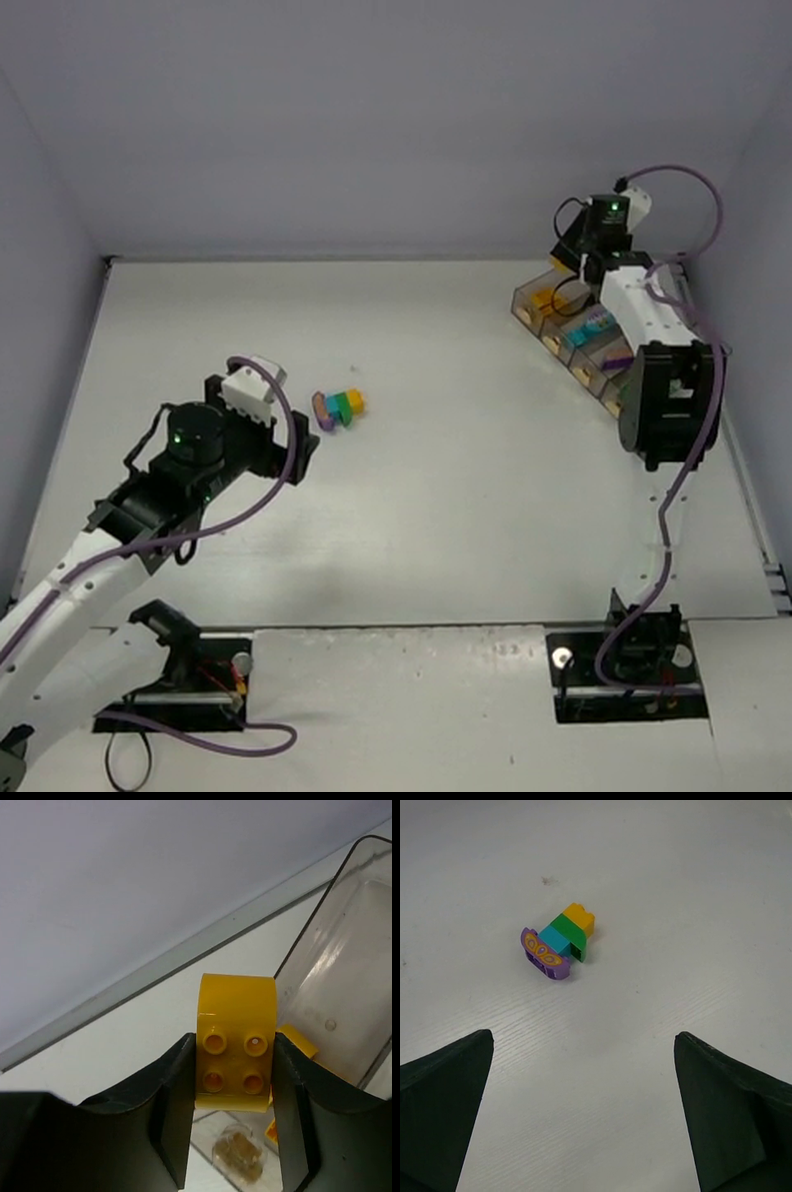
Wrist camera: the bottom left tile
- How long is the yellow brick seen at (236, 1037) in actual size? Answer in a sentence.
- Physically, the yellow brick seen at (236, 1037) is about 0.057 metres in length.
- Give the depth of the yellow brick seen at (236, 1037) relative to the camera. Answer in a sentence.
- Looking through the camera, the yellow brick seen at (236, 1037) is about 0.128 metres away.
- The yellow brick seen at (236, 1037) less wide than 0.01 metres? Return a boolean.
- false
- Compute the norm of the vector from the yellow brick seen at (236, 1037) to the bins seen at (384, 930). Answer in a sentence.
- The actual distance between the yellow brick seen at (236, 1037) and the bins seen at (384, 930) is close to 0.170 metres.
